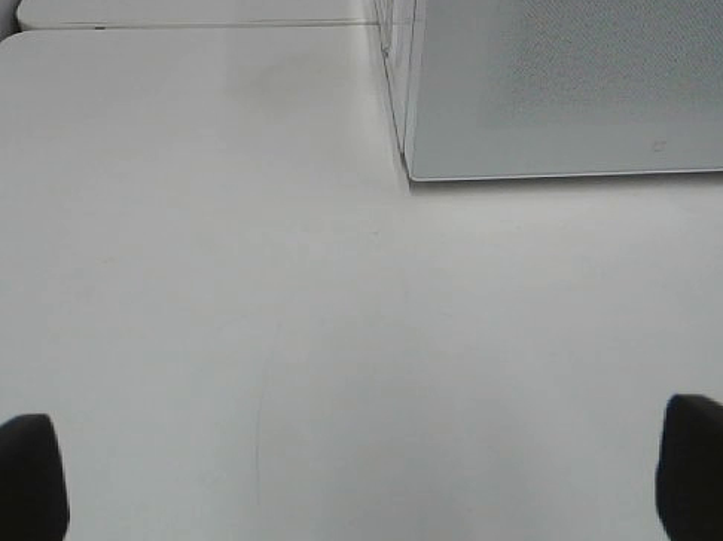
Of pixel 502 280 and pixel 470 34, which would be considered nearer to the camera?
pixel 470 34

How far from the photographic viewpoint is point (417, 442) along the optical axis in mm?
406

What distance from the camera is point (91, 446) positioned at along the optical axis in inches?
15.82

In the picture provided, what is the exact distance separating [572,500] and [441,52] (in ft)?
0.886

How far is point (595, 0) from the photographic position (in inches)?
17.42

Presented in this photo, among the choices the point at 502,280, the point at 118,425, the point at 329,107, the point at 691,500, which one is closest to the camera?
the point at 691,500

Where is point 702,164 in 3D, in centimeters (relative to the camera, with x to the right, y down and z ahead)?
(25.3, -7.9, 55.0)

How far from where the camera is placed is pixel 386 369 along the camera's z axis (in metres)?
0.439

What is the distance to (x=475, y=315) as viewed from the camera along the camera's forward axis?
469 mm

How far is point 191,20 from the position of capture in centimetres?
70.7

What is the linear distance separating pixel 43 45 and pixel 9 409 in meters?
0.397

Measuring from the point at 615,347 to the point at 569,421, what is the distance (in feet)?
0.209

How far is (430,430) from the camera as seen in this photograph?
0.412 meters

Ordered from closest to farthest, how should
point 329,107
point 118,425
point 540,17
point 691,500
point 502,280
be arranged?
point 691,500, point 118,425, point 540,17, point 502,280, point 329,107

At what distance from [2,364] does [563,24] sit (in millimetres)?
395

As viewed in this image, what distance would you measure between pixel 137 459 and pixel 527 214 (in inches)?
12.21

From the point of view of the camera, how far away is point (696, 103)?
19.96 inches

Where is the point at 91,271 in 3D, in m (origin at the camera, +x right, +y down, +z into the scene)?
(-0.180, 0.000, 0.489)

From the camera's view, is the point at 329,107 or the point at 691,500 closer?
the point at 691,500

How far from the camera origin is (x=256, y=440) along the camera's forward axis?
1.330 ft

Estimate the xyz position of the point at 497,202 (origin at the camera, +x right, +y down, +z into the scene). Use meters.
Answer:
(0.100, -0.050, 0.540)

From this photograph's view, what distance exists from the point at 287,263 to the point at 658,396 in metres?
0.244
